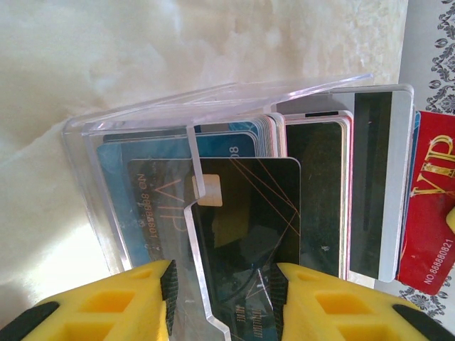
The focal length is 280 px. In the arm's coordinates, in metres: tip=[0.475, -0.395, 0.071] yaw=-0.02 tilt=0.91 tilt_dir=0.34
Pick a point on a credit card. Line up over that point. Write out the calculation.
Credit card: pixel (249, 232)
Where the gripper would land: (223, 274)
Offset right in the image ≈ 0.003 m
Offset up in the image ≈ 0.016 m
Image right, in the arm's axes = (cos(yaw), sin(yaw)) = (cos(-0.02), sin(-0.02)) = (1.000, -0.020)
Image up, in the arm's axes = (-sin(yaw), cos(yaw)) = (0.020, 1.000)
Move = offset right * image right + offset up * image up = 0.003 * (1.000, -0.020) + 0.016 * (0.020, 1.000) = (0.003, 0.016) m
New position = tip + move = (0.475, -0.395) + (0.003, 0.016) = (0.478, -0.379) m
Distance to move = sqrt(0.003^2 + 0.016^2) = 0.016 m
Already lined up (within 0.02 m)? 0.016 < 0.02, so yes
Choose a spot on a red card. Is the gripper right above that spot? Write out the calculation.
Red card: pixel (429, 245)
Where the gripper would land: (223, 274)
Offset right in the image ≈ 0.088 m
Offset up in the image ≈ -0.005 m, after correcting for the viewing angle (in raw pixels, the point is above the landing spot)
Image right, in the arm's axes = (cos(yaw), sin(yaw)) = (cos(-0.02), sin(-0.02)) = (1.000, -0.020)
Image up, in the arm's axes = (-sin(yaw), cos(yaw)) = (0.020, 1.000)
Move = offset right * image right + offset up * image up = 0.088 * (1.000, -0.020) + (-0.005) * (0.020, 1.000) = (0.088, -0.007) m
New position = tip + move = (0.475, -0.395) + (0.088, -0.007) = (0.563, -0.402) m
Distance to move = sqrt(0.088^2 + (-0.007)^2) = 0.088 m
Lined up (within 0.02 m)? 0.088 >= 0.02, so no
